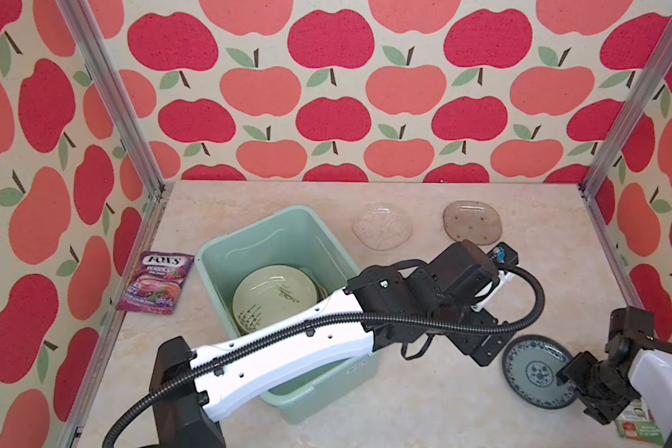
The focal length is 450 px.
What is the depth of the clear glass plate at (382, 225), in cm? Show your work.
Endpoints: (351, 225), (412, 225)
Real size ≈ 15.3 cm
Size in the image = 412 − 351 = 61 px
Distance from the camera = focal length × real size ÷ size in the image = 450 × 15.3 ÷ 61 = 112.9 cm
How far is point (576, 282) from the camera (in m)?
1.040
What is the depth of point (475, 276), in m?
0.507
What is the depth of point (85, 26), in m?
0.906
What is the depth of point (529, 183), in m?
1.253
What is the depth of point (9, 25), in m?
0.730
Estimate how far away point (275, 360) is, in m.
0.446
